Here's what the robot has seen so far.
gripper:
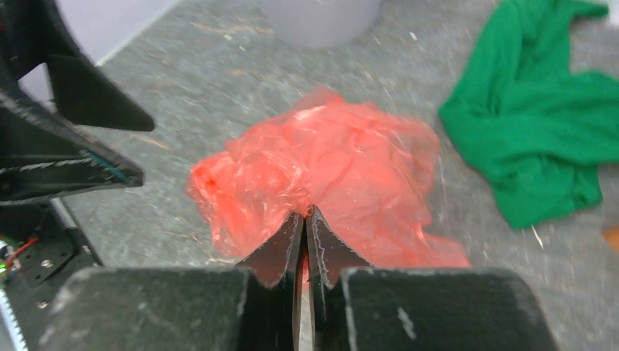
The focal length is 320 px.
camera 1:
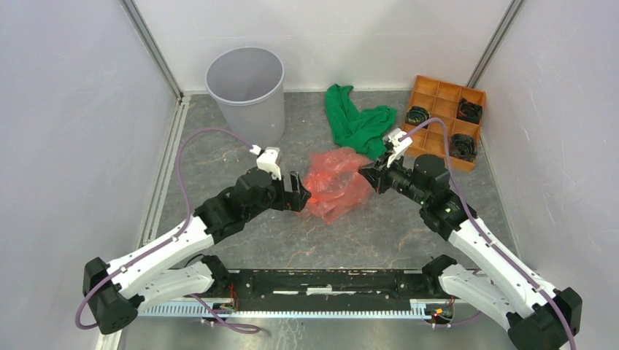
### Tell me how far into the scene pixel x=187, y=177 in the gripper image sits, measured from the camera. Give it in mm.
The depth is 453 millimetres.

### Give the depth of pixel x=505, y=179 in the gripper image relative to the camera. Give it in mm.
332 millimetres, roughly.

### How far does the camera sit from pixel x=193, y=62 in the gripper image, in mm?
Looks like 560 millimetres.

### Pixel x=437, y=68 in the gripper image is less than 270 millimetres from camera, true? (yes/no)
no

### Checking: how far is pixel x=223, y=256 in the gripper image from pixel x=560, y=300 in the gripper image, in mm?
362 millimetres

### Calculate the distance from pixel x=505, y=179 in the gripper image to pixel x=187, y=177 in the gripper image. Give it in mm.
My estimate is 401 millimetres.

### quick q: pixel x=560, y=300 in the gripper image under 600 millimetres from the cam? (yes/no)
yes

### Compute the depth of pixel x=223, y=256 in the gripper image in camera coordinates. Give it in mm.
I'd estimate 391 millimetres.

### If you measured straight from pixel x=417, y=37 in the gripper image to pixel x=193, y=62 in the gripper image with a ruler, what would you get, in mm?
Roughly 382 millimetres.

